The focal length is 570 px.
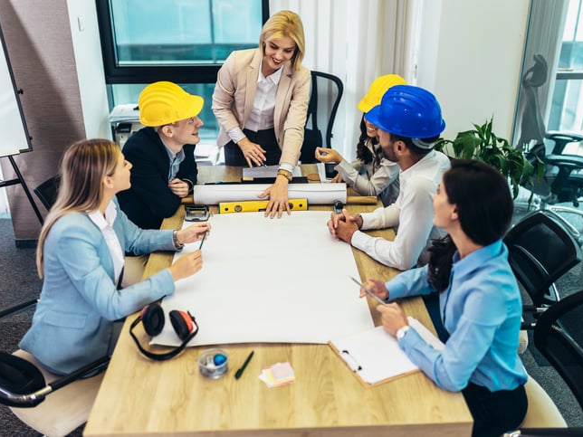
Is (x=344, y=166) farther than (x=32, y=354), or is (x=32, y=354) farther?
(x=344, y=166)

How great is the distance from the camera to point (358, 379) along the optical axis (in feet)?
4.45

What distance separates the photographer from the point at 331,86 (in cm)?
395

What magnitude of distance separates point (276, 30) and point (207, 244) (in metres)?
1.13

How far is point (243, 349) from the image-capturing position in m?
1.47

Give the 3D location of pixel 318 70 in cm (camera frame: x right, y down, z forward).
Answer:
(19, -103, 397)

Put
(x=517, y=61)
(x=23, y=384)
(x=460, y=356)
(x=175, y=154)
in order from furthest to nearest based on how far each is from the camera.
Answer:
1. (x=517, y=61)
2. (x=175, y=154)
3. (x=23, y=384)
4. (x=460, y=356)

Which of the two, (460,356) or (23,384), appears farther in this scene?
(23,384)

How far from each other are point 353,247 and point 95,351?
0.90 metres

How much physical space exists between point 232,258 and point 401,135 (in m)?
0.70

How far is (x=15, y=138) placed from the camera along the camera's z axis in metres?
3.21

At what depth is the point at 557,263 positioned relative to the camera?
190 cm

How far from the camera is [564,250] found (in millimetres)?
1889

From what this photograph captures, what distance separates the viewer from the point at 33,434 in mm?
2227

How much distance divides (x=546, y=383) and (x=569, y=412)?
0.19m

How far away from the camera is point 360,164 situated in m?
2.73

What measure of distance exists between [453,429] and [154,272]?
1.06 metres

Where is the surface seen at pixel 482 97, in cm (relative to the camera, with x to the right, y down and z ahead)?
(109, -70, 327)

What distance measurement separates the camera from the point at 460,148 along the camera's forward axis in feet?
9.62

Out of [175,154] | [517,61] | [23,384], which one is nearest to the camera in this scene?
[23,384]

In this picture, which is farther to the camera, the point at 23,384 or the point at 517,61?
the point at 517,61

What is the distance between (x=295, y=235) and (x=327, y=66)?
2.18 metres

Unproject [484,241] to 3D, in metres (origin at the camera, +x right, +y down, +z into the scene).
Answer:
(0.47, 0.06, 1.40)
